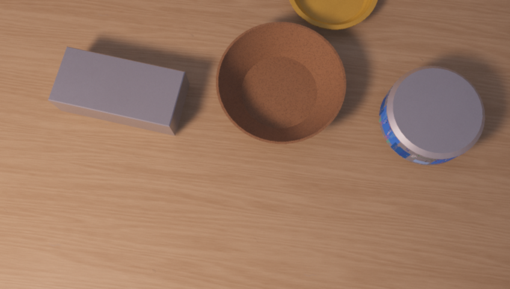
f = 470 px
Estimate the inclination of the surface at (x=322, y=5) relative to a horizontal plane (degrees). 0
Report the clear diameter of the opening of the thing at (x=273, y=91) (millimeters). 111
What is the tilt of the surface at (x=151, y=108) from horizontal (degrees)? 0
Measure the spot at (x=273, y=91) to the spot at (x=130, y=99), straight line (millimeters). 131
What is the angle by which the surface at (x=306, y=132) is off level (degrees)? 55
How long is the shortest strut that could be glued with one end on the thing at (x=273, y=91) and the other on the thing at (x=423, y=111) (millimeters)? 37
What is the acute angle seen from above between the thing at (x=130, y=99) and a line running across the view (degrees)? 13
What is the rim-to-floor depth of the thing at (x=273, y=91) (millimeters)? 27
